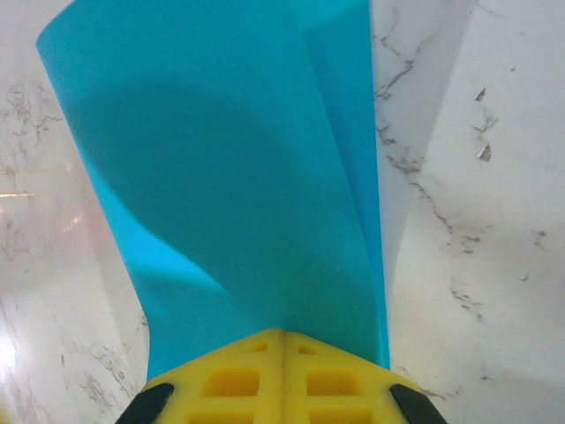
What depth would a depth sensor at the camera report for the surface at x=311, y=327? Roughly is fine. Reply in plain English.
Maybe 3 inches.
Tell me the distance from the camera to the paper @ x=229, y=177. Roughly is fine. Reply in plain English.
That's 4 inches.
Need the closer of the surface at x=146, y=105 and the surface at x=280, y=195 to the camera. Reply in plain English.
The surface at x=280, y=195 is closest.
